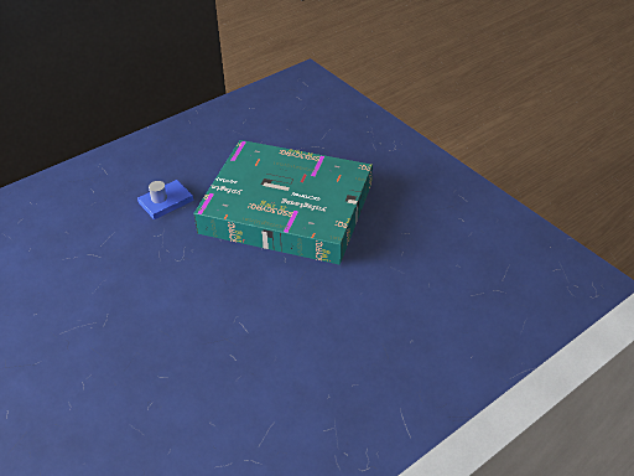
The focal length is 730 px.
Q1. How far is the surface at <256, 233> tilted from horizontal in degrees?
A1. 89

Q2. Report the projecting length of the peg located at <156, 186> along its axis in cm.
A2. 2.2

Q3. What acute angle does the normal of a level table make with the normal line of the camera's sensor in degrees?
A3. 45

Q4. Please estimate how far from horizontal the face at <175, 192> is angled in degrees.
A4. 0

